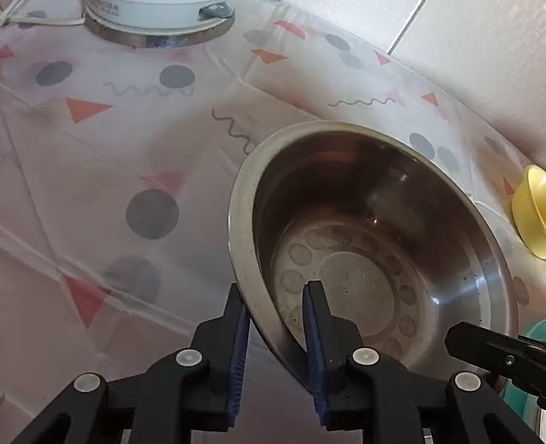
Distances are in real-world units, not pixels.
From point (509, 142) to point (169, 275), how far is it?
0.47 m

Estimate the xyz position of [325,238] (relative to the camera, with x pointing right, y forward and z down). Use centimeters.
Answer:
(3.1, 19.7, 1.0)

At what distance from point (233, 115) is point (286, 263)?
0.12 metres

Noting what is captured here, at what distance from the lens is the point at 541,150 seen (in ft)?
1.34

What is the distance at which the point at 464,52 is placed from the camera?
0.33 m

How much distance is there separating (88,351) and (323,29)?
378mm

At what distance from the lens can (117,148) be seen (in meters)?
0.19

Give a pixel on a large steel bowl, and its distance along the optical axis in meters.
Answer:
(376, 237), 0.210 meters

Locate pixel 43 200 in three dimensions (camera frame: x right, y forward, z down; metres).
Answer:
(-0.133, 0.162, -0.011)

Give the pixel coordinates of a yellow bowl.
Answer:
(542,213)

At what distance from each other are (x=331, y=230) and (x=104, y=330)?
13.9 cm

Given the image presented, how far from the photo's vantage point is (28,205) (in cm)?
15.7

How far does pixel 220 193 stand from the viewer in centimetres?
20.2

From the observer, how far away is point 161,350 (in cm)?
15.1

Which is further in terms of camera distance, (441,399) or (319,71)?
(319,71)

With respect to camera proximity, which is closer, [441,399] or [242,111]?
[441,399]

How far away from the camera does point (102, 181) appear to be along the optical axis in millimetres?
180

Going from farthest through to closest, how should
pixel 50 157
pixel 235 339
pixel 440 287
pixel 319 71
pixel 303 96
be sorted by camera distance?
pixel 319 71 > pixel 303 96 > pixel 440 287 > pixel 50 157 > pixel 235 339

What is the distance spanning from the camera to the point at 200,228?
18.8cm
